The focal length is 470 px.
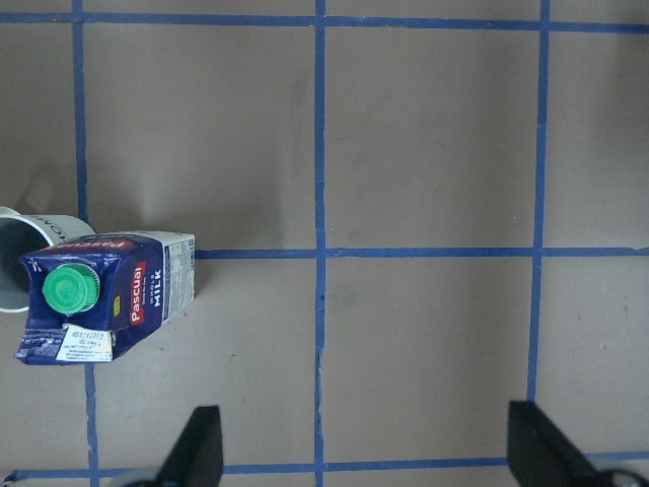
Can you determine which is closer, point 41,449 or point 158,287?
point 158,287

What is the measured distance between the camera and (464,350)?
0.521 metres

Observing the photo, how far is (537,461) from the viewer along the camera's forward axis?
0.407ft

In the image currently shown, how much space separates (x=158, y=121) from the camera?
48.0 centimetres

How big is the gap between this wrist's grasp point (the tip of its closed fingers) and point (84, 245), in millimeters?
252

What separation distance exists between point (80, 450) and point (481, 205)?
510mm

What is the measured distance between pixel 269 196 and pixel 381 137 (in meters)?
0.134

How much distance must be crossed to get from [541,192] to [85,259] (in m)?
0.444

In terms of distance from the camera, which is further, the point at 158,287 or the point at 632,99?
the point at 632,99

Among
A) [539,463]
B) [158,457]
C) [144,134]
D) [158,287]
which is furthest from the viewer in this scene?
[158,457]

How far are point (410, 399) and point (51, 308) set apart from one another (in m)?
0.372

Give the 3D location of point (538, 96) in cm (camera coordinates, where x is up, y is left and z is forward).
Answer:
(15.3, -22.3, 50.0)

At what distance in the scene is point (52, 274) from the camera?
0.299m

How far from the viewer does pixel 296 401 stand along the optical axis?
0.515 meters

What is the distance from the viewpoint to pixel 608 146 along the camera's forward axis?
50.9 centimetres

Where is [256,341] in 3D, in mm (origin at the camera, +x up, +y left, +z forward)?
(-109, 81, 507)

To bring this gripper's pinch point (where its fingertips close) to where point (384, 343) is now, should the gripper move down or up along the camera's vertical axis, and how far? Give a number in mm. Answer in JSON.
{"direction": "down", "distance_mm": 53}

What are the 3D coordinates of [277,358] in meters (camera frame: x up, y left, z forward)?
(-0.129, 0.058, 0.510)

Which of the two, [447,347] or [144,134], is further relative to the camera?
[447,347]

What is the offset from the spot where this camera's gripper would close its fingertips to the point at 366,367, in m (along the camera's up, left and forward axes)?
(-0.080, -0.029, 0.357)

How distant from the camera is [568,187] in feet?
1.676

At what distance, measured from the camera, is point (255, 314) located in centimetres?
50.4

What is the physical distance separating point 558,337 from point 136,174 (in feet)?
1.613

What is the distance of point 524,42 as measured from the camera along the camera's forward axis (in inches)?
19.44

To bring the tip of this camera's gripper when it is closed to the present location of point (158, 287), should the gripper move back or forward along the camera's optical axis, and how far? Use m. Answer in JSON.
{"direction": "forward", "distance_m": 0.224}

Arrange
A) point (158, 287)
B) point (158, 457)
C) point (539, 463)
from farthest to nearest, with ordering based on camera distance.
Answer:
1. point (158, 457)
2. point (158, 287)
3. point (539, 463)

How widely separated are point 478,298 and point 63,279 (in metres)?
0.400
